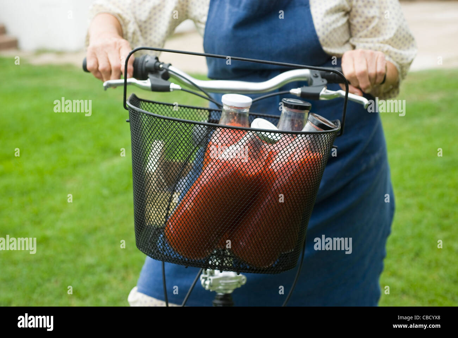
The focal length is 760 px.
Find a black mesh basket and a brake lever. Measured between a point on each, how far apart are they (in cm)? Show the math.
Black mesh basket: at (222, 188), depth ≈ 125.0 cm
Brake lever: at (327, 94), depth ≈ 141.7 cm
Gap in the image plane ≈ 25.9 cm
Depth gap = 141.7 − 125.0 = 16.7 cm
Straight-line distance = √(gap in the image plane² + depth gap²) = √(25.9² + 16.7²) = 30.8 cm
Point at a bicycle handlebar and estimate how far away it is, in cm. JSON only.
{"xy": [231, 84], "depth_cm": 147.5}
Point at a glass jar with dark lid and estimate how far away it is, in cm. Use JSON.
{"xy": [317, 123], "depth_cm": 128.3}
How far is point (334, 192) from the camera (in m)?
1.814
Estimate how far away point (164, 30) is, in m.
1.775
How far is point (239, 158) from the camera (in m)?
1.229
